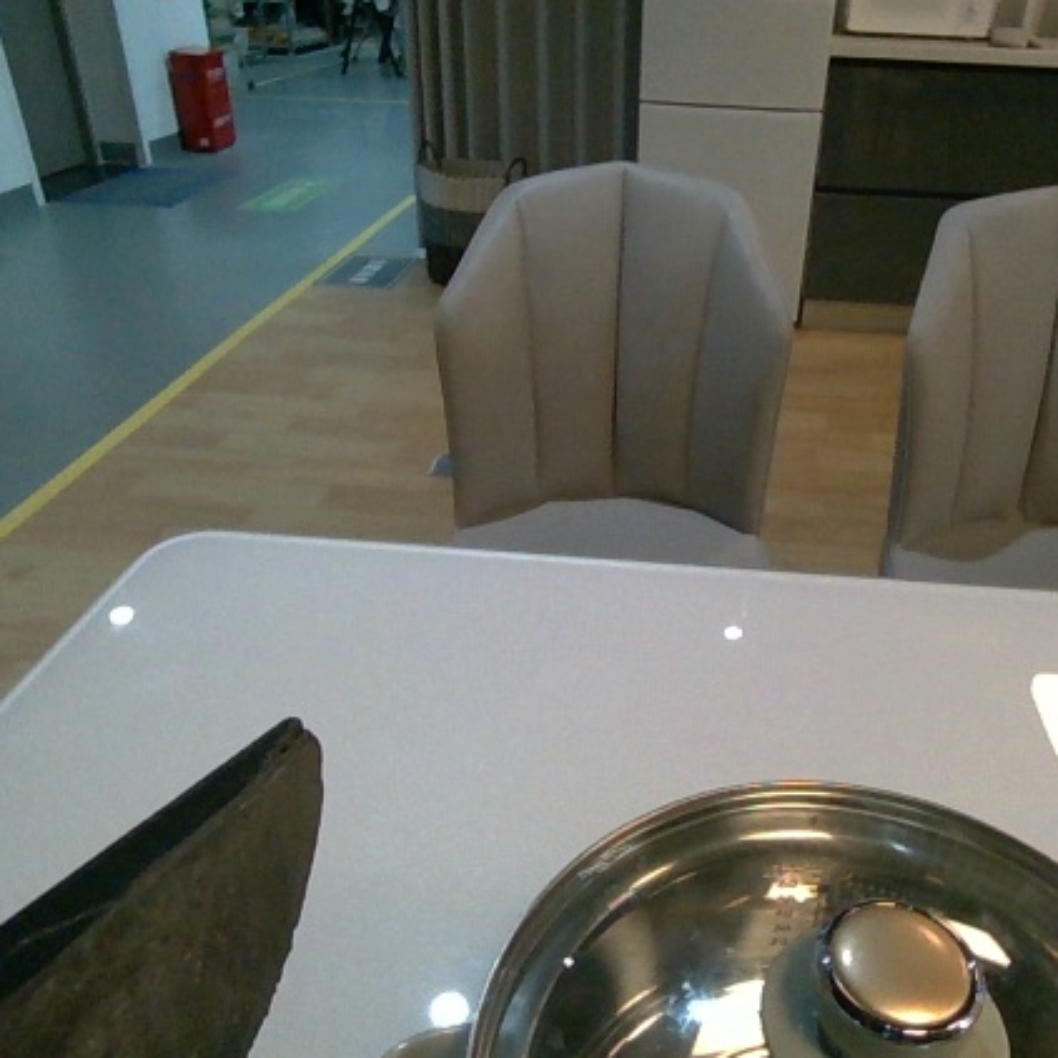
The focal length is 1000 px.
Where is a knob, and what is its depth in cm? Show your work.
Pixel: (896, 976)
Endpoints: (838, 1051), (943, 926)
Span in the image = √((943 − 838)² + (1051 − 926)²) = 163 px
Physical span ≈ 4.4 cm
Distance from the camera = focal length × physical span ÷ span in the image = 1000 × 4.4 ÷ 163 = 27.0 cm
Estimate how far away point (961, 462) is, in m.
1.427
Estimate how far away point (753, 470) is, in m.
1.400
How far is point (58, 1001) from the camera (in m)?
0.063
